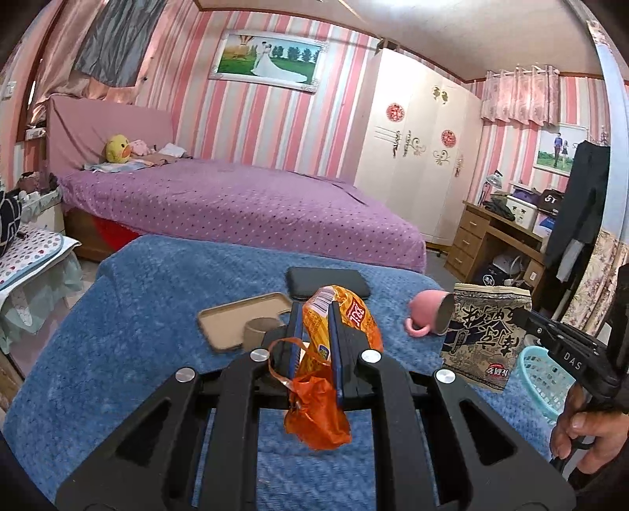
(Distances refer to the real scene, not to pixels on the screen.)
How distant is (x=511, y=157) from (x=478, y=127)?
643 millimetres

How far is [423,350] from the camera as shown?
1.094 feet

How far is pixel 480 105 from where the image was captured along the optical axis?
2.15m

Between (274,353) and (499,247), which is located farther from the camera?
(499,247)

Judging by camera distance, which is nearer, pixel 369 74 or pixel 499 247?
pixel 499 247

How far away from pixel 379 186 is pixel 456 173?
3.464 feet

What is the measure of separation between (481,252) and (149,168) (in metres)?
2.84

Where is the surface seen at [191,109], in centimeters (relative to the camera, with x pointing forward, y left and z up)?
(229.9, 147.9, 169.6)

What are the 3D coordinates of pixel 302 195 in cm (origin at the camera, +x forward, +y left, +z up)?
(129.3, 6.7, 29.5)

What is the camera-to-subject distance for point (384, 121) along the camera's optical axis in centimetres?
215.3

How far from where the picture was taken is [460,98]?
2.10m

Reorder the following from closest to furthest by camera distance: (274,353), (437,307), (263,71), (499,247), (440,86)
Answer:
(274,353) < (437,307) < (499,247) < (440,86) < (263,71)

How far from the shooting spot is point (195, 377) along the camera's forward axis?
0.06 meters

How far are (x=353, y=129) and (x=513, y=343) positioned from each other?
2.89 m

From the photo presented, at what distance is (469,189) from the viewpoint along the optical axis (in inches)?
101.37

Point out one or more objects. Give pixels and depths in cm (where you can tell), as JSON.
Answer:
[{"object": "pink cup", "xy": [427, 315], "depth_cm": 36.6}, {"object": "orange snack wrapper", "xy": [318, 407], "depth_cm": 6.9}, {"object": "blue blanket", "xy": [157, 283], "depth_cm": 32.7}, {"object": "aqua basket", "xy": [545, 381]}]

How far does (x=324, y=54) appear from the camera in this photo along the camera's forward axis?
224.3 centimetres

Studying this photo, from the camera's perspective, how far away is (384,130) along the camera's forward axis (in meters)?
2.19
